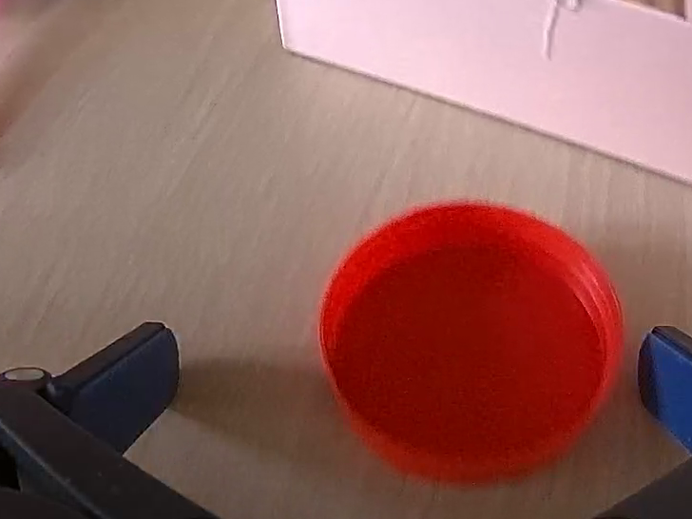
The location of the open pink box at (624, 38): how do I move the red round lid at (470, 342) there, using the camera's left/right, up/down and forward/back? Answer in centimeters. 3.9 centimetres to the right, 6.9 centimetres up, 1.6 centimetres forward
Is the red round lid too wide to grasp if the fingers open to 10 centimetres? nope
